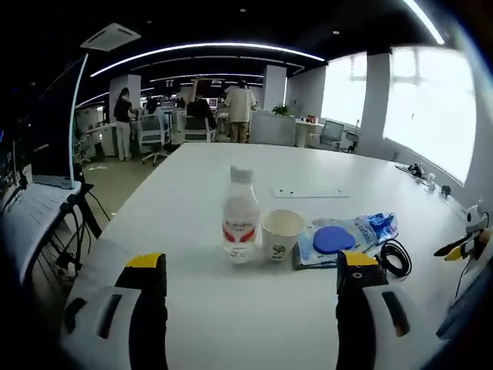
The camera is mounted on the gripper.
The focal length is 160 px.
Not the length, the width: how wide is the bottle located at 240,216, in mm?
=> Approximately 49 mm.
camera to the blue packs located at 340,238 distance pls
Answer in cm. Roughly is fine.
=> I'd say 31 cm.
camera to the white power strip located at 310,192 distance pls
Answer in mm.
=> Roughly 515 mm from the viewpoint.
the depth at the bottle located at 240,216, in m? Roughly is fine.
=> That's 0.21 m.
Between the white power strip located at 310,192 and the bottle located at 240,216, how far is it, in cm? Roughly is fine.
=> It comes to 37 cm.
